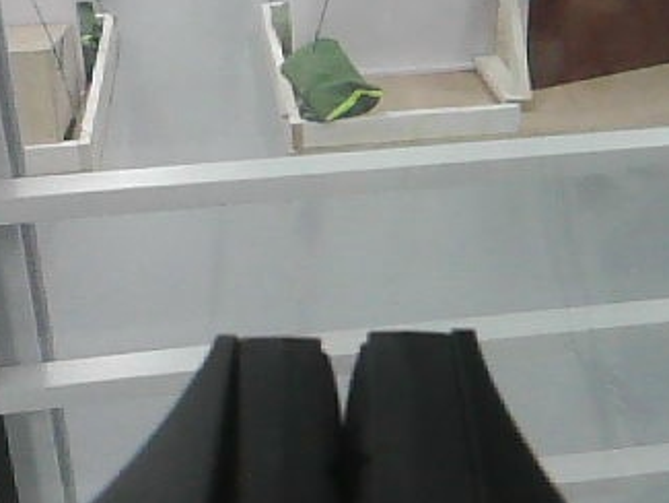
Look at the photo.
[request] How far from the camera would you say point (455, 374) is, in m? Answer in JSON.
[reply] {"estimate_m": 0.103}
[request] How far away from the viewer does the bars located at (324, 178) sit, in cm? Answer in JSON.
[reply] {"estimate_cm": 32.4}
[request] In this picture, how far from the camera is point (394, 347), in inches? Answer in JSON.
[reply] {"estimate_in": 4.2}
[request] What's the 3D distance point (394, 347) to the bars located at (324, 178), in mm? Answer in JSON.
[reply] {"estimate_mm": 221}
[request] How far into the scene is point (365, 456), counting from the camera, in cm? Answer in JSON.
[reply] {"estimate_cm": 9.2}
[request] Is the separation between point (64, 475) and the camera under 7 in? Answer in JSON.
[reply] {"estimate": false}
